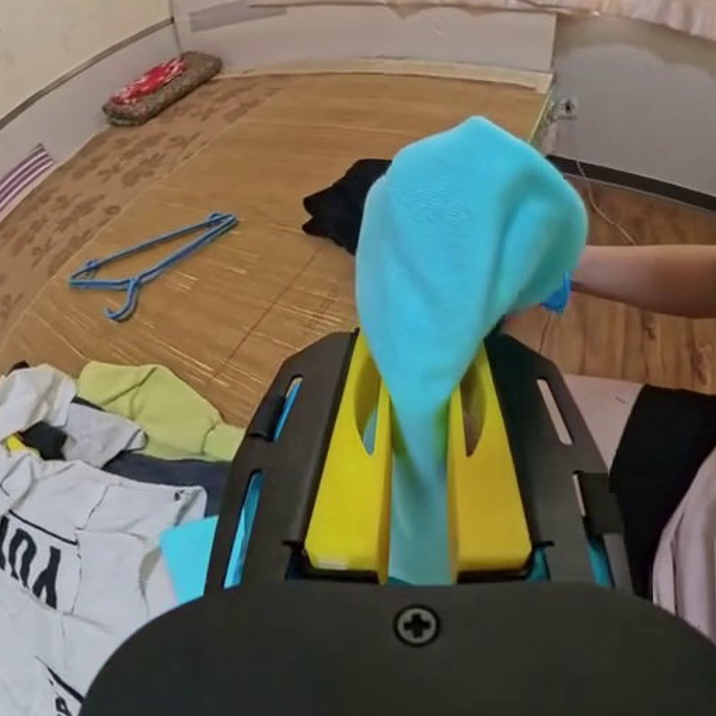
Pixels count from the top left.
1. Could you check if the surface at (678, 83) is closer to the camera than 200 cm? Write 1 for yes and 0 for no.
1
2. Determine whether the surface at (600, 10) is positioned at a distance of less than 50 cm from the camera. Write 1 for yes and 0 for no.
0
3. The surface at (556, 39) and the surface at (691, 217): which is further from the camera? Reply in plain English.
That would be the surface at (691, 217).
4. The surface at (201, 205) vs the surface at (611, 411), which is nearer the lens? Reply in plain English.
The surface at (611, 411), by the look of it.
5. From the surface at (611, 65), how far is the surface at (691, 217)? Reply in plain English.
I'd say 78.9 cm.
